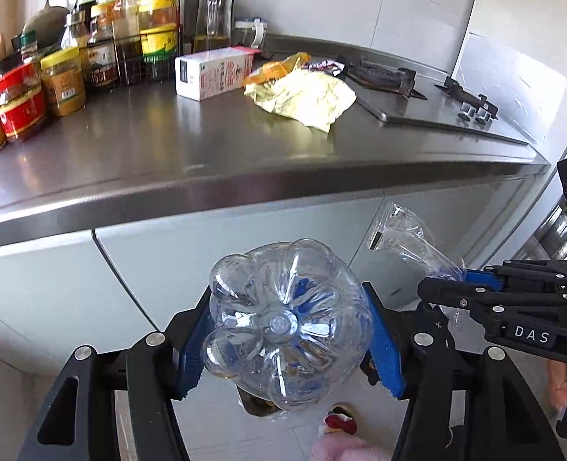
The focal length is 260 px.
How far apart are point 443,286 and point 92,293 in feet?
1.401

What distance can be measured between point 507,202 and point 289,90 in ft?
3.148

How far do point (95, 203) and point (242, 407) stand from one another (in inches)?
32.04

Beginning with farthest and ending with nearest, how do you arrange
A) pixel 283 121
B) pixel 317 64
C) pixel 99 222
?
pixel 317 64
pixel 283 121
pixel 99 222

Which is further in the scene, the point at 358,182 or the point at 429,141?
the point at 429,141

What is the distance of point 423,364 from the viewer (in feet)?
0.205

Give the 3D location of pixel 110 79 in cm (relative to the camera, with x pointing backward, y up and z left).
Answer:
(-33.7, 26.3, 31.0)

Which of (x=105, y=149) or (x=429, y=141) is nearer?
(x=105, y=149)

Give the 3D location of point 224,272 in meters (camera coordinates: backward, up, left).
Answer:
(-0.105, -0.017, 0.024)

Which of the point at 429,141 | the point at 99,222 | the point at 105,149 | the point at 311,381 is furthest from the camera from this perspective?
the point at 429,141

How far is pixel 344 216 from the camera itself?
357 mm

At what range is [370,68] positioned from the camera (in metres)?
0.518

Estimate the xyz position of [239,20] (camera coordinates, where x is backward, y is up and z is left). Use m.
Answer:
(-0.481, 0.501, 0.110)

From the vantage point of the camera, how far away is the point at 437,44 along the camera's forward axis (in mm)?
727

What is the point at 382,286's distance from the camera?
67.8 cm

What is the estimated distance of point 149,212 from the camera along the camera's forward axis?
214mm

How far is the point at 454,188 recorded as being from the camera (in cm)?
42.2

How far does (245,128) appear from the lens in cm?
27.9

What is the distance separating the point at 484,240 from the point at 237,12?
4.021 feet

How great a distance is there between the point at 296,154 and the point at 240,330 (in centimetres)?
19.8

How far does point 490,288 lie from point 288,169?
0.192m

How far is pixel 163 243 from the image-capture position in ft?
0.931

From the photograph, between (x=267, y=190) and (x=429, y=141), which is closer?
(x=267, y=190)
